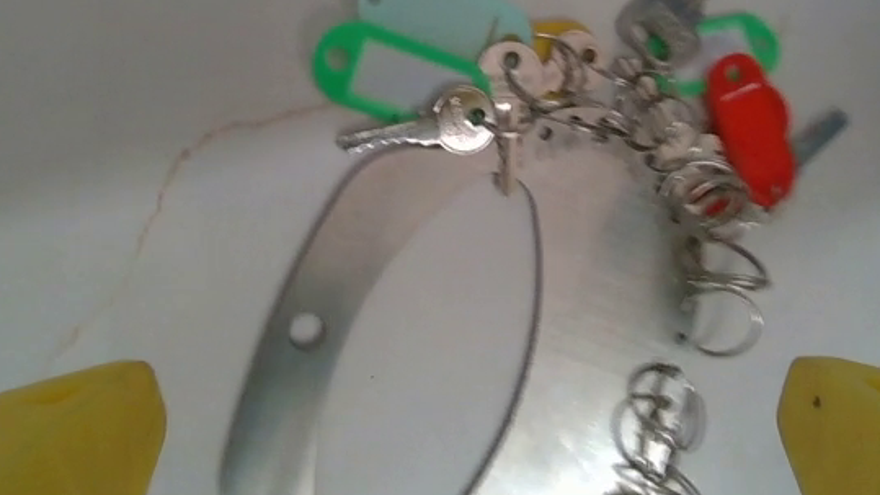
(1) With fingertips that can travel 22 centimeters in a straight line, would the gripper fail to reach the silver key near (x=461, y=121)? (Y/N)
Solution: N
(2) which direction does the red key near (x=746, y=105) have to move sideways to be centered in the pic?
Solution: left
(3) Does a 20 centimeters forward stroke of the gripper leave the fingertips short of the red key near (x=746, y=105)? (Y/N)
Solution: N
